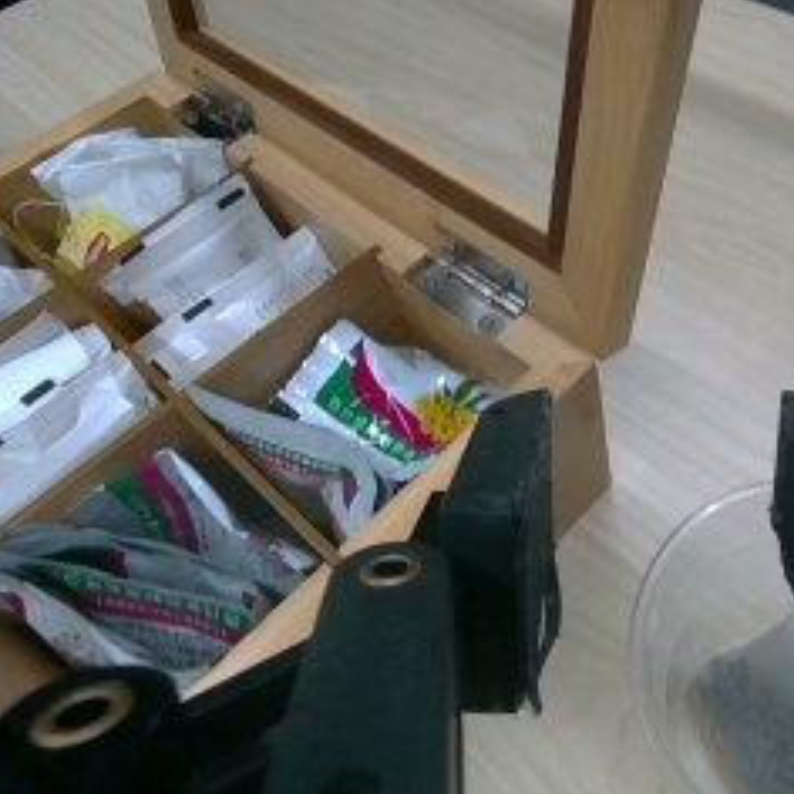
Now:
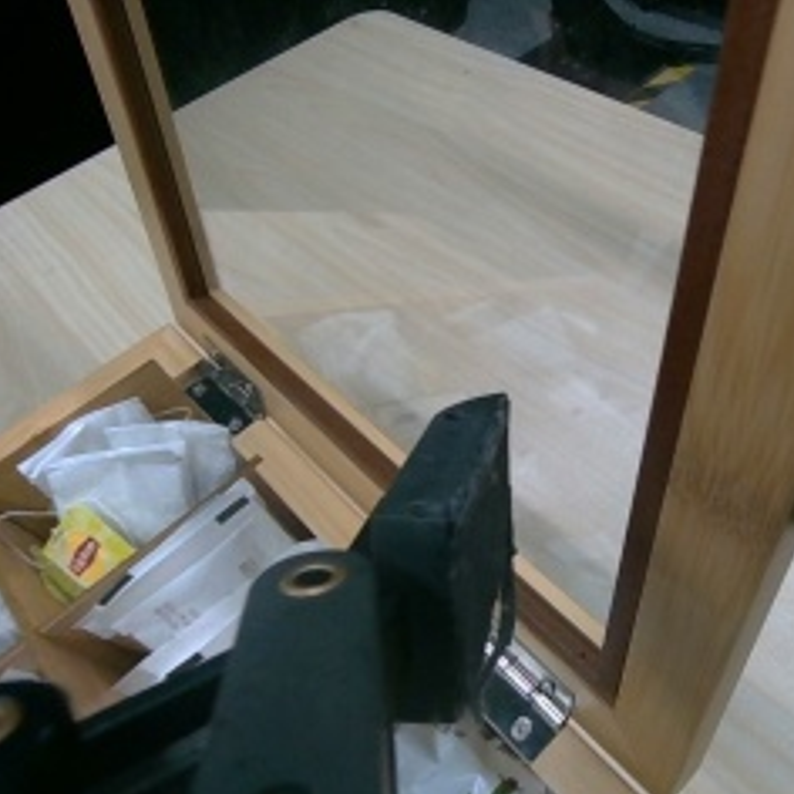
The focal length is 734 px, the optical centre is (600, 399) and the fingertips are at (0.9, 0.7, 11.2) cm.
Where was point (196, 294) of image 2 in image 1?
[187, 30]
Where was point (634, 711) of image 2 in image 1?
[574, 265]
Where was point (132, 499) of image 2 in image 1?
[137, 203]
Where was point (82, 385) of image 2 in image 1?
[81, 115]
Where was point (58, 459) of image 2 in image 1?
[68, 165]
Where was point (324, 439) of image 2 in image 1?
[315, 130]
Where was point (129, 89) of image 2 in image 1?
out of view
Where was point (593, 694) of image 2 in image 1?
[542, 266]
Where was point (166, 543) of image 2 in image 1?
[174, 220]
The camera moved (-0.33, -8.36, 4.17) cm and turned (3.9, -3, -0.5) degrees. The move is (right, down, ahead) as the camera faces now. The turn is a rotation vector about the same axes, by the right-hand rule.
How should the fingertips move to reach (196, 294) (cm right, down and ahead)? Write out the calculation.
Same point in image 1: (187, 30)
Lens distortion: small
Corrected for the turn = (187, 30) rotated by (-3.9, 3, 0.5) degrees = (251, 96)
Shift in y = 96 − 294 = -198 px
Pixels from centre = 96 − 399 = -303 px
Depth = (focal length × move down − pixels from centre × move ahead) / shift = (734 × (-8.36) − (-303) × 4.17) / (-198) = (-6136.24 − (-1263.51)) / (-198) = -4872.73 / (-198) = 24.6 cm
Right of the camera = (x − centre x) × depth / focal length = (196 − 600) × 24.6 / 734 = -13.5 cm
Down from the camera = (y − centre y) × depth / focal length = (294 − 399) × 24.6 / 734 = -3.5 cm
Offset = (right, down, depth) − fingertips = (-13.5, -3.5, 24.6) − (0.9, 0.7, 11.2) = (-14.4, -4.2, 13.4) cm
Would closing now pinch that exact spot? no
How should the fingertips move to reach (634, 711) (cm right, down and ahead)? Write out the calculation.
Same point in image 1: (574, 265)
Lens distortion: small
Corrected for the turn = (574, 265) rotated by (-3.9, 3, 0.5) degrees = (613, 316)
Shift in y = 316 − 711 = -395 px
Pixels from centre = 316 − 399 = -83 px
Depth = (focal length × move down − pixels from centre × move ahead) / shift = (734 × (-8.36) − (-83) × 4.17) / (-395) = (-6136.24 − (-346.11)) / (-395) = -5790.13 / (-395) = 14.7 cm
Right of the camera = (x − centre x) × depth / focal length = (634 − 600) × 14.7 / 734 = 0.7 cm
Down from the camera = (y − centre y) × depth / focal length = (711 − 399) × 14.7 / 734 = 6.2 cm
Offset = (right, down, depth) − fingertips = (0.7, 6.2, 14.7) − (0.9, 0.7, 11.2) = (-0.2, 5.5, 3.5) cm
Would closing now pinch that exact spot? no
